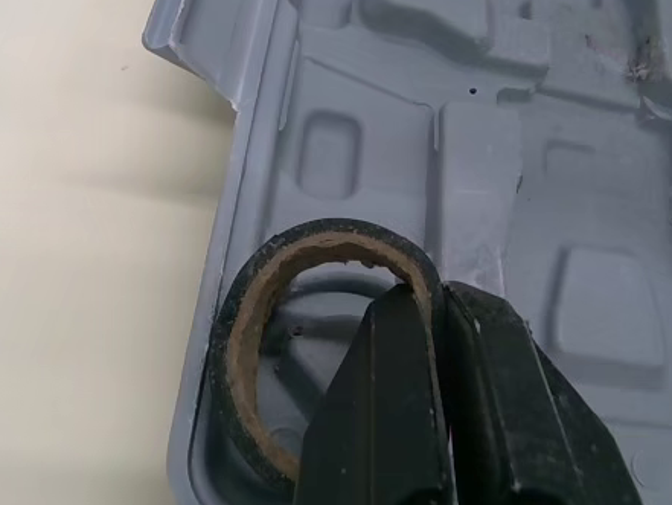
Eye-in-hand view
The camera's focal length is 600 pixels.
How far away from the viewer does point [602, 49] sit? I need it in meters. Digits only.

0.162

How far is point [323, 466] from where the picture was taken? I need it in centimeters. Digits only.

6.2

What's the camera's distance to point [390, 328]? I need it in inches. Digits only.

3.2

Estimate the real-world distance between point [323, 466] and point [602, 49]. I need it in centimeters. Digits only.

14.9

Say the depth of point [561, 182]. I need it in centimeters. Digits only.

14.5

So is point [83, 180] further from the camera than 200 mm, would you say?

no

